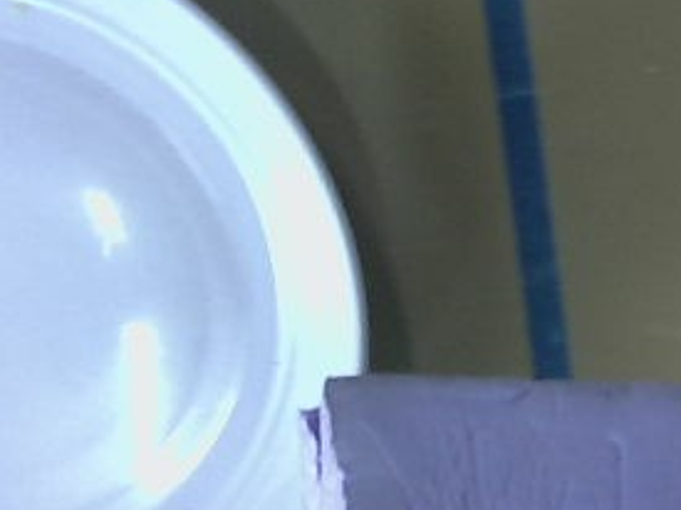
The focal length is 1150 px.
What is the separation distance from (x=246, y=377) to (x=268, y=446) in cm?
1.8

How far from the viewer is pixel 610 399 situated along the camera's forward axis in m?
0.15

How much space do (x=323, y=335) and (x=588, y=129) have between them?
8.3cm

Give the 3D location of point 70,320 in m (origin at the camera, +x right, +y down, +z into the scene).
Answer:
(-0.067, 0.016, 0.296)

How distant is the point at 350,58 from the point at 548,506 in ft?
0.53

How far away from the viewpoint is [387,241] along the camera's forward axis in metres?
0.29

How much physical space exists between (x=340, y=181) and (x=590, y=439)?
6.04 inches

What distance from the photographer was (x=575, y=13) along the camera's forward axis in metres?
0.27

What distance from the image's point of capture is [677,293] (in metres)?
0.29

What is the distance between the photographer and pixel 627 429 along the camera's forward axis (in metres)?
0.14

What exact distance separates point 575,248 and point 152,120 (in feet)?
0.36

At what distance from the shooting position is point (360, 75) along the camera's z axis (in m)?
0.28

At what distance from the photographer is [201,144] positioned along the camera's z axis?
279 mm

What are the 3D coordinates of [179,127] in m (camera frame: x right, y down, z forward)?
(-0.039, -0.031, 0.279)

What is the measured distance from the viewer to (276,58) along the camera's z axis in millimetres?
280

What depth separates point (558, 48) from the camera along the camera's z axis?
27.6 cm

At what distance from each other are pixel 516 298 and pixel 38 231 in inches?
4.74

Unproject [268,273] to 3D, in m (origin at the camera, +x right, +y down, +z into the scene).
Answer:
(-0.017, 0.004, 0.282)
